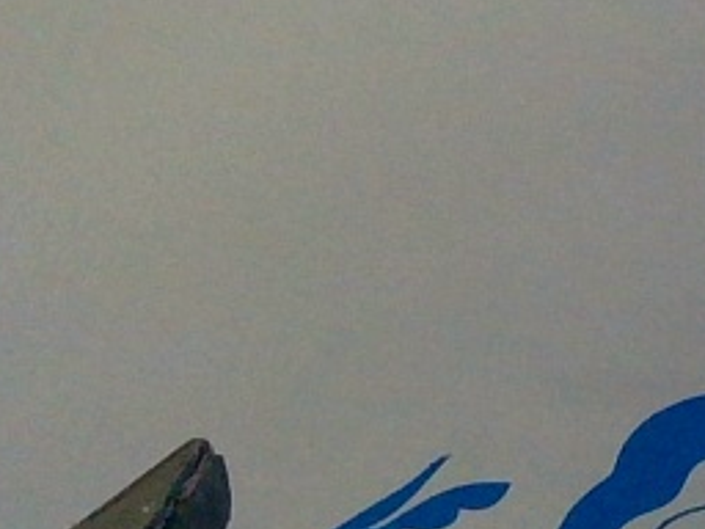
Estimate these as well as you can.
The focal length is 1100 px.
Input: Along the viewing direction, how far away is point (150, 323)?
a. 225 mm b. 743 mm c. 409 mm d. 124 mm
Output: a
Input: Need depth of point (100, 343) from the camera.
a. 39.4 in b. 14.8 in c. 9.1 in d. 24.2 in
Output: c
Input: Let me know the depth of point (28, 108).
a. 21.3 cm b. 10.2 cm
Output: a
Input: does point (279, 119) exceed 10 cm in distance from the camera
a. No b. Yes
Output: b
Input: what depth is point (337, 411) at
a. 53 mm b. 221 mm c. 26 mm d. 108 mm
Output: b
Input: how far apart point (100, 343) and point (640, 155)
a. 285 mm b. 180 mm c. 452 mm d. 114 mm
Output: d
